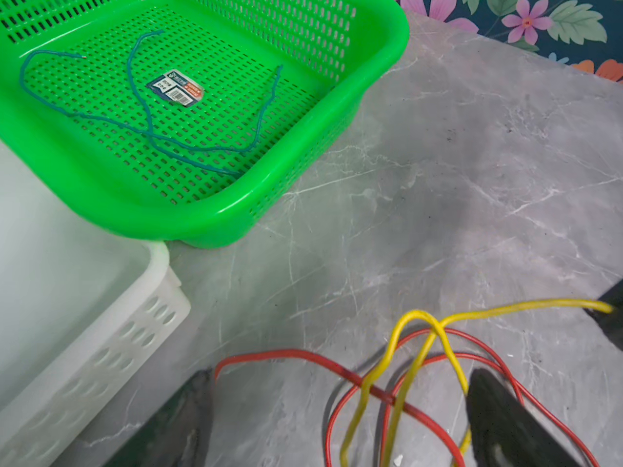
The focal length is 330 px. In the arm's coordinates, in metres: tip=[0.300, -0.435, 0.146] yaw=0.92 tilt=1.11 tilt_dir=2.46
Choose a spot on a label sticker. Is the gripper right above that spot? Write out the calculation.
Label sticker: at (172, 85)
Where the gripper would land: (334, 425)
Offset right in the picture ≈ -0.172 m
Offset up in the picture ≈ 0.272 m
Picture right, in the arm's axes = (cos(yaw), sin(yaw)) = (cos(0.92), sin(0.92)) = (0.606, 0.796)
Picture up, in the arm's axes = (-sin(yaw), cos(yaw)) = (-0.796, 0.606)
Move = offset right * picture right + offset up * picture up = -0.172 * (0.606, 0.796) + 0.272 * (-0.796, 0.606) = (-0.321, 0.028) m
Target = tip + move = (0.300, -0.435) + (-0.321, 0.028) = (-0.021, -0.407) m
Distance to move = sqrt((-0.321)^2 + 0.028^2) = 0.322 m
Lined up (within 0.02 m)? 0.322 >= 0.02, so no
